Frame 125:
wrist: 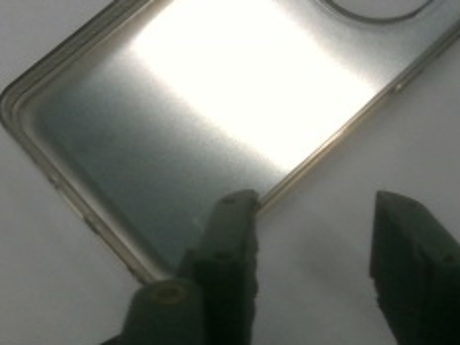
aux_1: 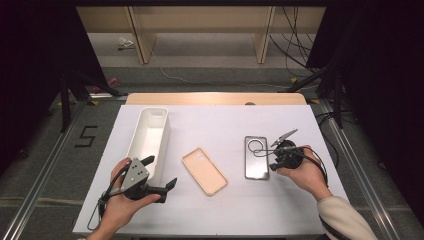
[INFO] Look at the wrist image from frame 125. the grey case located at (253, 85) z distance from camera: 14 cm
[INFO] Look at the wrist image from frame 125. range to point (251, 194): 10 cm
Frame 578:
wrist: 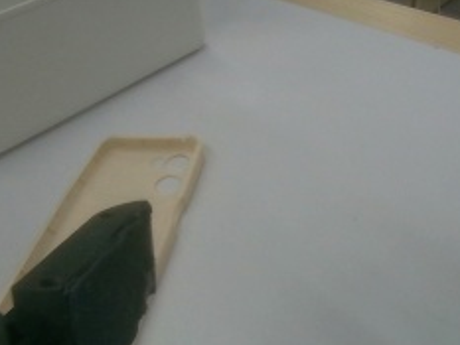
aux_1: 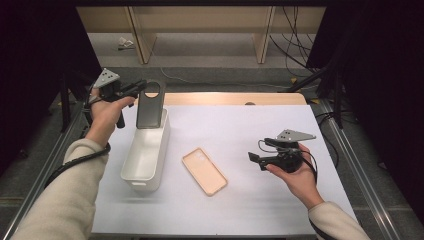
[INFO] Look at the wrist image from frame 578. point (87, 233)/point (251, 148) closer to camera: Point (87, 233)
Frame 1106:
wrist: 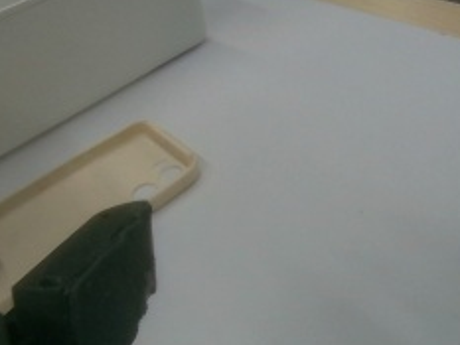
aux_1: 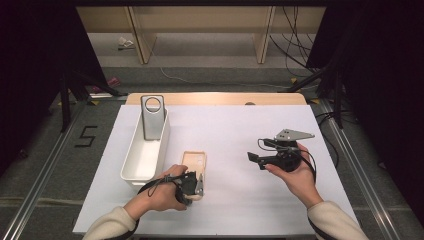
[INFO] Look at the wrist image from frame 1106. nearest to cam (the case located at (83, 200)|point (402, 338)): Point (402, 338)
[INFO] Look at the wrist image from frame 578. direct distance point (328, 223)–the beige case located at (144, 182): 13 cm
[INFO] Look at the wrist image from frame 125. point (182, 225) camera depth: 14 cm
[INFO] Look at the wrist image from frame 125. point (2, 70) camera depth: 15 cm
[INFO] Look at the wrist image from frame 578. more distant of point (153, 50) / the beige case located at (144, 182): Point (153, 50)
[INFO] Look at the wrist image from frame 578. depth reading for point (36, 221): 29 cm
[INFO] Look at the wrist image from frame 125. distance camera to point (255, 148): 14 cm
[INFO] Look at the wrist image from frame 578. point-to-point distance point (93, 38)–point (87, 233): 30 cm
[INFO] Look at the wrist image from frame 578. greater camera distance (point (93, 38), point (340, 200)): Point (93, 38)
